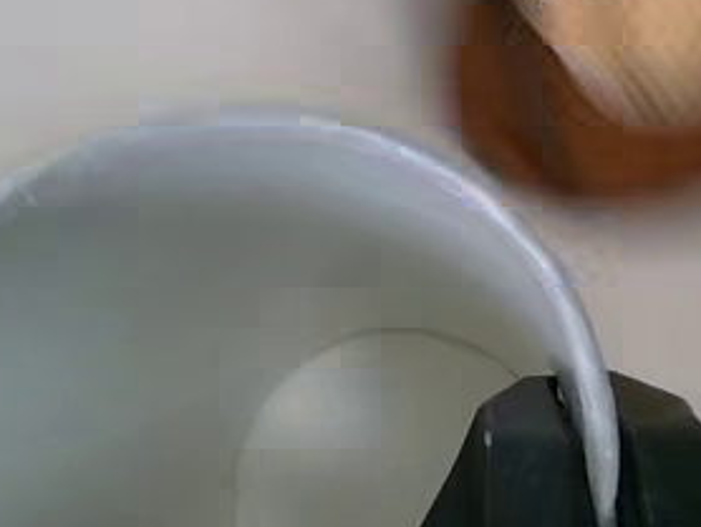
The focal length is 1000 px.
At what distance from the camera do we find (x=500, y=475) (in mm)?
70

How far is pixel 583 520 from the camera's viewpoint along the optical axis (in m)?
0.069

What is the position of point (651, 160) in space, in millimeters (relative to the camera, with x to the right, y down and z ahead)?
(72, -25, 232)

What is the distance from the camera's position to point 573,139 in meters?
0.240

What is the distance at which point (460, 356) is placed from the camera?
0.141 m

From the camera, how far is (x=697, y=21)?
19.7cm

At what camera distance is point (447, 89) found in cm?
26.4

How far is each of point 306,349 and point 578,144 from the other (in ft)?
0.394

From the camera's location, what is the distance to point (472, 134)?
0.258 meters

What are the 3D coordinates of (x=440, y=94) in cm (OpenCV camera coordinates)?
(2.4, -4.4, 26.4)

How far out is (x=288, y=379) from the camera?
148mm

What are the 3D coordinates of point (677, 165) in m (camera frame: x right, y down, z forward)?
(0.077, -0.023, 0.229)

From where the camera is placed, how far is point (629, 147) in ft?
0.770
